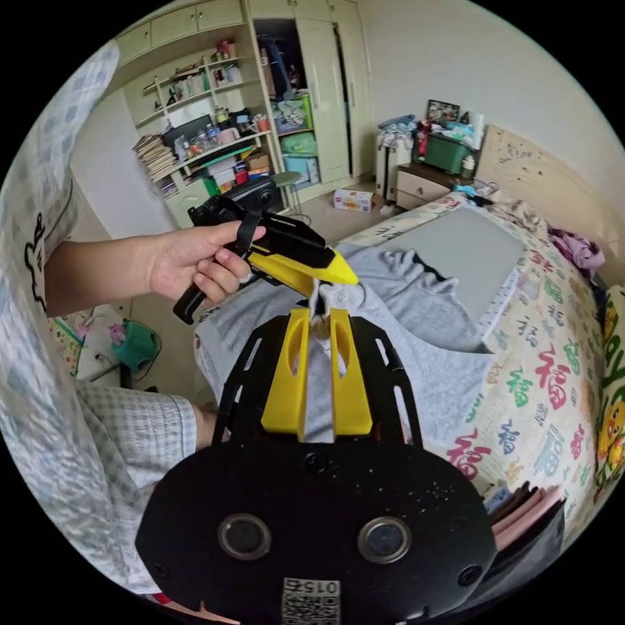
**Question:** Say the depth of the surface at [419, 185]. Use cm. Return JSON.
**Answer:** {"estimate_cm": 165.0}

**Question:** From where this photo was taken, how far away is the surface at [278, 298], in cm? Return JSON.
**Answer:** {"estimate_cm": 71.0}

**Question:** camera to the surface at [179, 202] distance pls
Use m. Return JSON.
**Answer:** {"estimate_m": 2.001}

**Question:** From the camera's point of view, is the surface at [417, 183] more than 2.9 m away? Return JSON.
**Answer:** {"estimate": false}

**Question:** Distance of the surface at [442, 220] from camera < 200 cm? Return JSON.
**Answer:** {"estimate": true}

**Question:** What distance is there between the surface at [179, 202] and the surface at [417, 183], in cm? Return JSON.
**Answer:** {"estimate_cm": 290.5}

